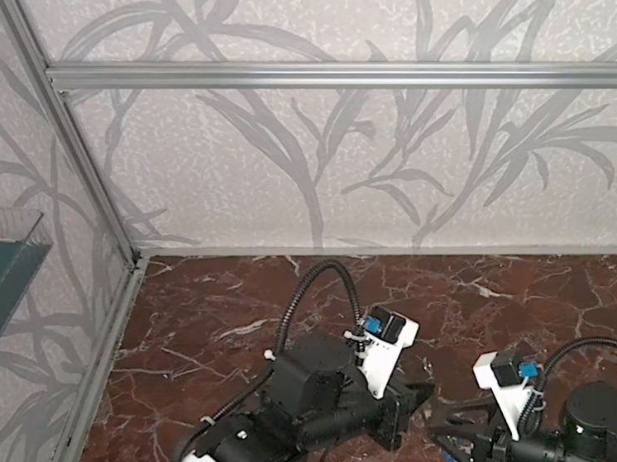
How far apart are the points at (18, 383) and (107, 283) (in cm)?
33.1
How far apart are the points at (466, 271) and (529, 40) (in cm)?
44.3
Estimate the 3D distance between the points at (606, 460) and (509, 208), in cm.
71.7
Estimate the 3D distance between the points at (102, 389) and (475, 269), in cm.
72.2
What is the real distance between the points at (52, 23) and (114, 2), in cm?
10.2
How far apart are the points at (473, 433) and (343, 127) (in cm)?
63.4
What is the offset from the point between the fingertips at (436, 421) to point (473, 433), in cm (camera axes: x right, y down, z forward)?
3.6, 0.0, -6.6
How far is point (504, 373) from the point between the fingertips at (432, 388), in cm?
13.0
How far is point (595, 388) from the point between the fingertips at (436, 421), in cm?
20.0
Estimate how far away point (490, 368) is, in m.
0.642
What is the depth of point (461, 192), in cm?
119.0
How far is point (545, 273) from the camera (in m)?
1.221
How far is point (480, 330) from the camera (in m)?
1.124
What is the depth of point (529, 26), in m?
0.938
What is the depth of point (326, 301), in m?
1.164
